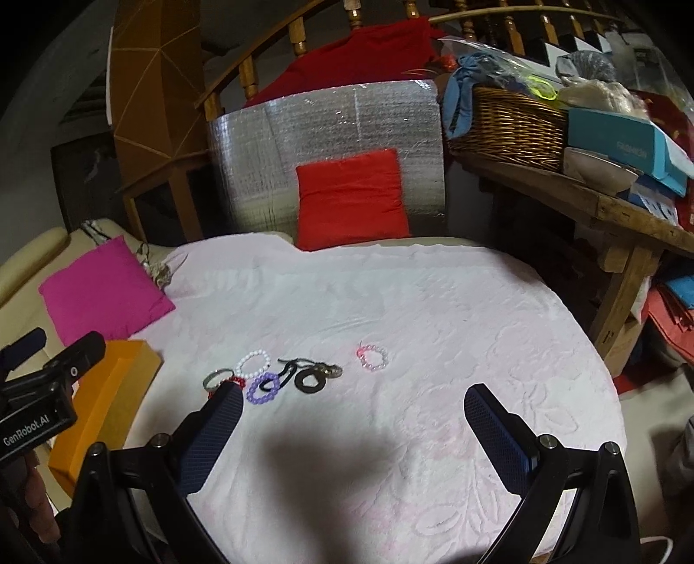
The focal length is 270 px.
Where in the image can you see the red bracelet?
(237, 381)

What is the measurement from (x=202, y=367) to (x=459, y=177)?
43.82 inches

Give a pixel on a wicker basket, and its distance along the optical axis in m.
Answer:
(508, 126), 0.491 m

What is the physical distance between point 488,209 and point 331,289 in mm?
878

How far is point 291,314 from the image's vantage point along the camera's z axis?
21.07 inches

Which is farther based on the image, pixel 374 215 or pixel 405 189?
pixel 405 189

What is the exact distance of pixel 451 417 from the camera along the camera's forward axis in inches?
11.87

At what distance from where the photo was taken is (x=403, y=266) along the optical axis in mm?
643

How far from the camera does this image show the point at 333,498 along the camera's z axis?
239mm

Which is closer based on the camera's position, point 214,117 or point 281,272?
point 281,272

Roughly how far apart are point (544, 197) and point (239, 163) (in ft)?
3.787

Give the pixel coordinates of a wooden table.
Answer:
(607,207)

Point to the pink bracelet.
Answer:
(372, 357)

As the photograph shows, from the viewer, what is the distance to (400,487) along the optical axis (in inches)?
9.42

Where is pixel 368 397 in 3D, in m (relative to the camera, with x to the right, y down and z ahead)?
(0.024, 0.123, 0.347)

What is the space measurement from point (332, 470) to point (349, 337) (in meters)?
0.229

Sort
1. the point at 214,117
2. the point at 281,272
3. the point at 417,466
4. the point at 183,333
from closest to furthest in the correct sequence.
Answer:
1. the point at 417,466
2. the point at 183,333
3. the point at 281,272
4. the point at 214,117

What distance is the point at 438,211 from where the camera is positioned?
106.0 centimetres

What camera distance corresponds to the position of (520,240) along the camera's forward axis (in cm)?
90.1

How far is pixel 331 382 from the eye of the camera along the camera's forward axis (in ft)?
1.236

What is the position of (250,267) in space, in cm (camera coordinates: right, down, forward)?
(-29.1, -11.1, 72.6)
